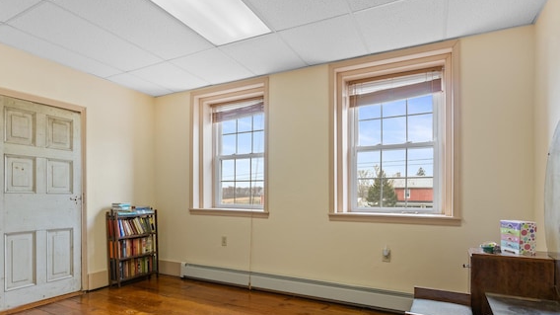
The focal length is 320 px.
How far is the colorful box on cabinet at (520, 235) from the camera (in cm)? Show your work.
Endpoints: (500, 237), (536, 237)
Physical size ≈ 21.9 cm
Apparent size = 536 − 500 = 36 px
Distance from the camera = focal length × physical size / apparent size = 320 × 21.9 / 36 = 194.7 cm
